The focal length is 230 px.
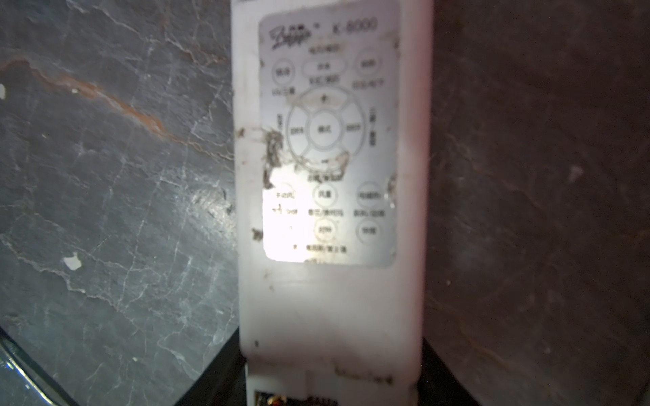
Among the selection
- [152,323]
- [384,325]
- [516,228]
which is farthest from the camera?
[152,323]

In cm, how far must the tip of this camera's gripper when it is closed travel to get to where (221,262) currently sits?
5.0

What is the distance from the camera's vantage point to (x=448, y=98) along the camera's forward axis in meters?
0.086

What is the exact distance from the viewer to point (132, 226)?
10.5cm

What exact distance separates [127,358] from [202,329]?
0.044 metres

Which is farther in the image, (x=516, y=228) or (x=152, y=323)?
(x=152, y=323)

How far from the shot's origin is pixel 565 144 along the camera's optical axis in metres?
0.084

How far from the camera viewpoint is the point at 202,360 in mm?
108

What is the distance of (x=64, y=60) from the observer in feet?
0.326

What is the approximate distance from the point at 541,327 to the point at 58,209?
21.7cm

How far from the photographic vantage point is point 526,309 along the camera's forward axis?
91 mm

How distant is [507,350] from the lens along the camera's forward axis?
0.305 ft

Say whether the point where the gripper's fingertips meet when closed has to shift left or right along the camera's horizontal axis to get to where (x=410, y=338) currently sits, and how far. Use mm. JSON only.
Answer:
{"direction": "right", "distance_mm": 24}

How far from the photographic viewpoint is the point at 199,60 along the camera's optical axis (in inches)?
3.69

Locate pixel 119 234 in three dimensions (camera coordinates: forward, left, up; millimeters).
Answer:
(106, 93, -16)

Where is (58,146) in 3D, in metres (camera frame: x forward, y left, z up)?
(0.104, 0.120, 0.022)

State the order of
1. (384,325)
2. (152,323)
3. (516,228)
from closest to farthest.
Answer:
(384,325)
(516,228)
(152,323)

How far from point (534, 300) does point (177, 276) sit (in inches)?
5.96

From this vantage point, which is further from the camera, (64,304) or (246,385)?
(64,304)

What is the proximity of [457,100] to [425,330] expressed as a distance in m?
0.087

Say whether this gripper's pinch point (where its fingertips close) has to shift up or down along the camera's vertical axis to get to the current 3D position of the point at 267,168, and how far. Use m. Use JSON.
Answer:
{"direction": "up", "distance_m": 0.058}

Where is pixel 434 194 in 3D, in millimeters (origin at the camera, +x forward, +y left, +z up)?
(90, -45, 1)

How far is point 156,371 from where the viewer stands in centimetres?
11.2

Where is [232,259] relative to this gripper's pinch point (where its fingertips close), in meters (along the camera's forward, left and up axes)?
(0.007, 0.038, 0.025)

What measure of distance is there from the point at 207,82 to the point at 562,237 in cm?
15.1

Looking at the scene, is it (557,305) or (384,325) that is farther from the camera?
(557,305)

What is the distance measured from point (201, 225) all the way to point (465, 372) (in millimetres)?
127
